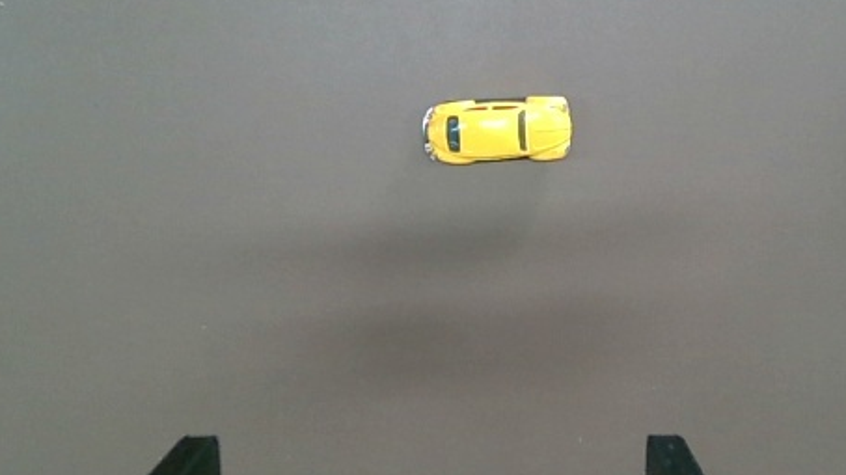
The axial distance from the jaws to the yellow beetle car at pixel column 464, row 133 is 14 inches.
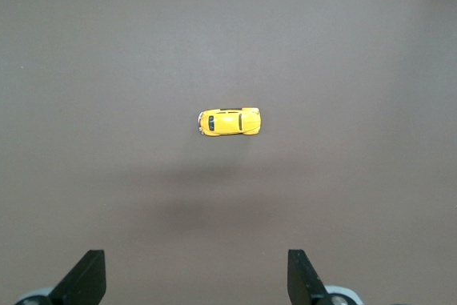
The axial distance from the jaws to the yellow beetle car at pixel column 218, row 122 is 15 inches.
